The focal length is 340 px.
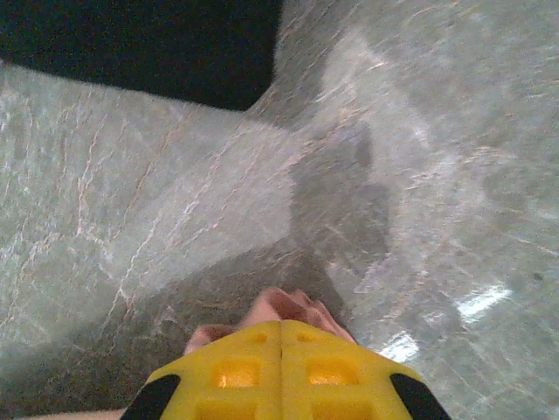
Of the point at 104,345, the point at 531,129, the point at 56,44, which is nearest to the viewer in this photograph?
the point at 531,129

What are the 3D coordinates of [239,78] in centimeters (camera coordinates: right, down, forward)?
(-2.2, -6.5, 17.3)

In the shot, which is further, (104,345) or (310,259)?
(104,345)

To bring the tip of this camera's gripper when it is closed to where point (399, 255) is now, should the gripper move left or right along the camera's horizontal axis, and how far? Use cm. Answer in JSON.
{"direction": "right", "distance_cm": 6.0}

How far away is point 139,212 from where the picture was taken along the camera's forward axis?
196 mm

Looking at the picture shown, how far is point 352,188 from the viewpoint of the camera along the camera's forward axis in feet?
0.569

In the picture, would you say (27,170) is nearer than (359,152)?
No

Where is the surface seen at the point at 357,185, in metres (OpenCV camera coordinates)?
(0.038, -0.011, 0.173)

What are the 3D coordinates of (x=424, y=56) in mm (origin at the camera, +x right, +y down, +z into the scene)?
(65, -70, 157)

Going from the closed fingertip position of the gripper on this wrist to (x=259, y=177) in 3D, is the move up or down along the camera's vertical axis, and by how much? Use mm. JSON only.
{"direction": "up", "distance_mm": 51}

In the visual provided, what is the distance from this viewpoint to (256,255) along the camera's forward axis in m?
0.188

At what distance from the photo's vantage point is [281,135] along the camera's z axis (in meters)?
0.175

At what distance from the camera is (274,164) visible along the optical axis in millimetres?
178

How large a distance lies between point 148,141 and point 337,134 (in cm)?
10.3

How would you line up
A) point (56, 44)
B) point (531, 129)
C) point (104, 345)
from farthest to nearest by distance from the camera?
point (104, 345), point (56, 44), point (531, 129)

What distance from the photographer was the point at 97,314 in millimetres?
213

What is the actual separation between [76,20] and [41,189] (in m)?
0.098

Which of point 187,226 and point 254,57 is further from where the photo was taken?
point 187,226

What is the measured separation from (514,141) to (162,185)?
179mm

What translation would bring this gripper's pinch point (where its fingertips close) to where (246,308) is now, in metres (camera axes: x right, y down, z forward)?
(-0.021, 0.023, 0.101)

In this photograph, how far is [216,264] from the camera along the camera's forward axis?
19.3cm

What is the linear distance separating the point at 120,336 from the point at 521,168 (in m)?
0.242

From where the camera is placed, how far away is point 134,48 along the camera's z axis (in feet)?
0.588

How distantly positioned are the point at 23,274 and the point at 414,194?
242 millimetres

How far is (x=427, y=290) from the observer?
17.6 cm

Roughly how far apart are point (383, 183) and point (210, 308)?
12.0 cm

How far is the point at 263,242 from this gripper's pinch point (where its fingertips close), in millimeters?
95
